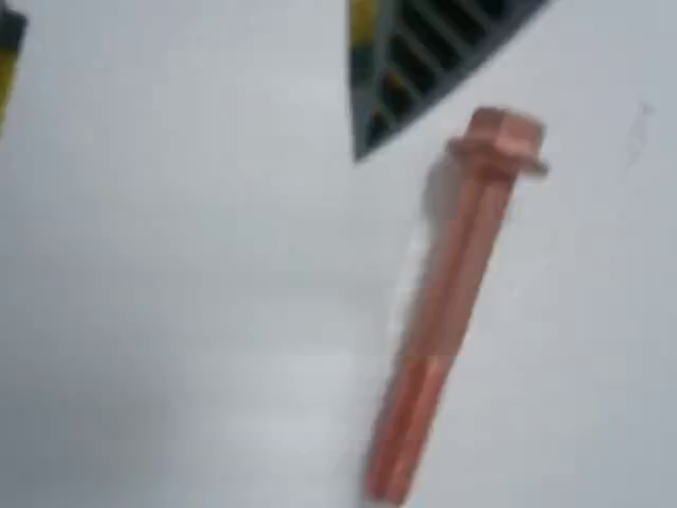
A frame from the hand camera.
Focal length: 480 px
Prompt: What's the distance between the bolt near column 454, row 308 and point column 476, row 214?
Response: Roughly 0.033 m in a straight line.

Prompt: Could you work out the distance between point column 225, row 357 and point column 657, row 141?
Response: It comes to 0.182 m.

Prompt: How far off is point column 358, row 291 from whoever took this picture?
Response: I'd say 0.194 m.

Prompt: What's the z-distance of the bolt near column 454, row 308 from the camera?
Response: The camera is 0.164 m from the bolt near column 454, row 308.

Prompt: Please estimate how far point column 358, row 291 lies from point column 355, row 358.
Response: Close to 0.027 m.

